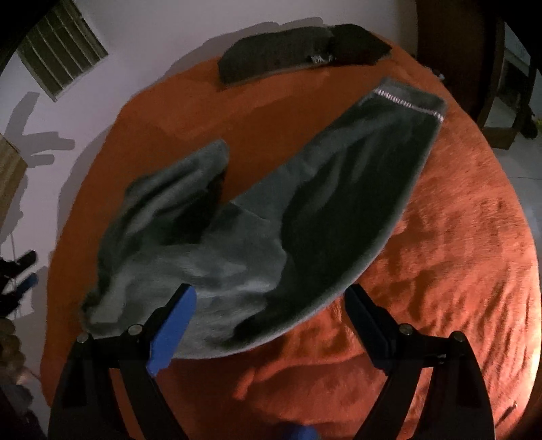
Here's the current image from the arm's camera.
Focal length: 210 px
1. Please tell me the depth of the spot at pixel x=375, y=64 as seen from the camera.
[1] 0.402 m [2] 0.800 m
[1]
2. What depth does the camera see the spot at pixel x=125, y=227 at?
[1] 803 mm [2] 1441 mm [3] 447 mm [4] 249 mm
[4]
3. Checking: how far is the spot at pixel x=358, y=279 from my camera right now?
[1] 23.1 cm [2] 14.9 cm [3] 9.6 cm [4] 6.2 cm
[1]
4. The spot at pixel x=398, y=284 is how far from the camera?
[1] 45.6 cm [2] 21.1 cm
[2]
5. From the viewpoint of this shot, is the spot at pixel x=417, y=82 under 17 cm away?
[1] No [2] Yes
[1]
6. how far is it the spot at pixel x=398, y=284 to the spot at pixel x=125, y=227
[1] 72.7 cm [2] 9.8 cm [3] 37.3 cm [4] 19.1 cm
[3]
